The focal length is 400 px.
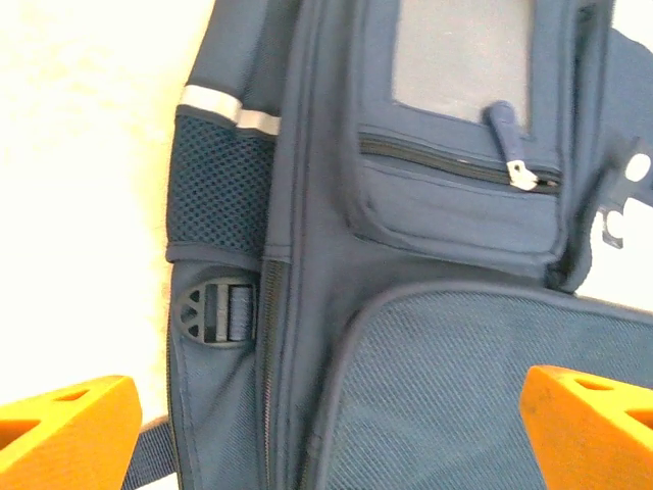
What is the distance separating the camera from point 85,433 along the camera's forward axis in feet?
0.246

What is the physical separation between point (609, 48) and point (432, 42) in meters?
0.111

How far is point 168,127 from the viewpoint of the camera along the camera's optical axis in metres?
0.211

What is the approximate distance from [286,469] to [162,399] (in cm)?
7.5

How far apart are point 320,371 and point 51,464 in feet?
0.355

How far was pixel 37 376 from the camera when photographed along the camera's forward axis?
0.591 ft

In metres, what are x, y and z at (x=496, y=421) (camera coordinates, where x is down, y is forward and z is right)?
(0.076, 0.172, 0.075)

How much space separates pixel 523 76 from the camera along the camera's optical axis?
0.680 feet

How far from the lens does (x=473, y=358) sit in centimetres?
17.1

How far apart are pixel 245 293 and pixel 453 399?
0.328 feet

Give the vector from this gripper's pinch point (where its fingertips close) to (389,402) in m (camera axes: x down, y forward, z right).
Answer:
(0.028, 0.065, 0.024)

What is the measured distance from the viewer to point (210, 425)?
6.83 inches

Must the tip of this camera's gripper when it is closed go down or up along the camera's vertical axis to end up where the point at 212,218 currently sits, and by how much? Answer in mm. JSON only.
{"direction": "up", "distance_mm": 46}

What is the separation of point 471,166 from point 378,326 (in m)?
0.089

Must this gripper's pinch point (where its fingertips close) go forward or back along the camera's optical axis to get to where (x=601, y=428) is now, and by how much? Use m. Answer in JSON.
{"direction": "back", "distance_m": 0.025}

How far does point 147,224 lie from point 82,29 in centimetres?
10.5

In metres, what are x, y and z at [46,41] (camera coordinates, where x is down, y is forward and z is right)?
(-0.101, 0.197, -0.137)

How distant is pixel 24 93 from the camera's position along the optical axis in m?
0.191

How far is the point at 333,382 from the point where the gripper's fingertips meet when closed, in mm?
64

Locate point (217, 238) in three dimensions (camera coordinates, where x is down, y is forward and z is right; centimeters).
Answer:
(-0.3, 18.0, -4.7)

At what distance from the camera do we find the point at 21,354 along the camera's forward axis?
0.588 ft

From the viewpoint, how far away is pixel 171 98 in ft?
0.698
